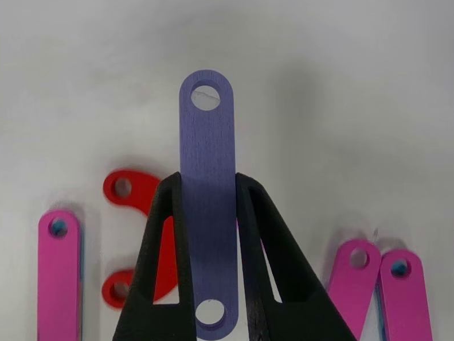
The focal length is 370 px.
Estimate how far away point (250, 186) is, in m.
0.119
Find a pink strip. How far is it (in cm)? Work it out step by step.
Pixel: (58, 306)
Edges: (37, 306), (79, 306)
Span in the image = 79 - 37 = 42 px
True span ~ 2.0 cm
Distance = focal length * true span / span in the image = 370 * 2.0 / 42 = 17.6 cm
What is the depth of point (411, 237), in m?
0.181
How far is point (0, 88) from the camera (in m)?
0.185
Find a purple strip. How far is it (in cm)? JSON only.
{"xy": [206, 126], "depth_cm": 12.2}
